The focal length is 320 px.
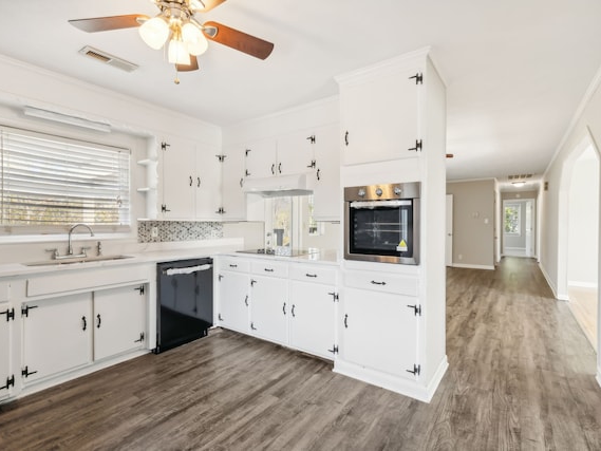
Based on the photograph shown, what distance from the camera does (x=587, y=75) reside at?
271cm

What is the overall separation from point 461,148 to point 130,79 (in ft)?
15.4

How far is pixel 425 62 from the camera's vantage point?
2316 millimetres

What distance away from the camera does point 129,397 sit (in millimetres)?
2326

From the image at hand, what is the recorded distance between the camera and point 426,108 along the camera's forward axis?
92.3 inches

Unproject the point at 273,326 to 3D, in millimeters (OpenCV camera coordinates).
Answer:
(-279, 1032, 3256)

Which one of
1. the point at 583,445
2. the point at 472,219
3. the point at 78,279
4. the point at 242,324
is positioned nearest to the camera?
the point at 583,445

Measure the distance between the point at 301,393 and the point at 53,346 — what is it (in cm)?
194

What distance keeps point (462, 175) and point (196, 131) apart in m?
6.62

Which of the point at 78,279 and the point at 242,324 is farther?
the point at 242,324

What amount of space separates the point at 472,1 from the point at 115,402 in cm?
342

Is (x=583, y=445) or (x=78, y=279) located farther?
(x=78, y=279)

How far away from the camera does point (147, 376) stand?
8.64ft

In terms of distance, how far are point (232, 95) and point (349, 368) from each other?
2712 mm

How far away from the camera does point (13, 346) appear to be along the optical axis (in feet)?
7.33

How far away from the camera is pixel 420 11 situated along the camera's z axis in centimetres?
188

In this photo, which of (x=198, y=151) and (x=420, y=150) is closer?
(x=420, y=150)

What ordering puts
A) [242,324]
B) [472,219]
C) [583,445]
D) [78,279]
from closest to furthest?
[583,445]
[78,279]
[242,324]
[472,219]

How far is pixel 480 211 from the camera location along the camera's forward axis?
849 centimetres

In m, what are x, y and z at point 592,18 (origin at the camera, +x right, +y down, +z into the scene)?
(1.78, -1.26, 1.97)

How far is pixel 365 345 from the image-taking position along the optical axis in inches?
102

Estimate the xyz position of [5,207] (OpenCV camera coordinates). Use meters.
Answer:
(-2.48, -0.15, 2.68)

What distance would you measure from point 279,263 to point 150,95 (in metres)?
2.08
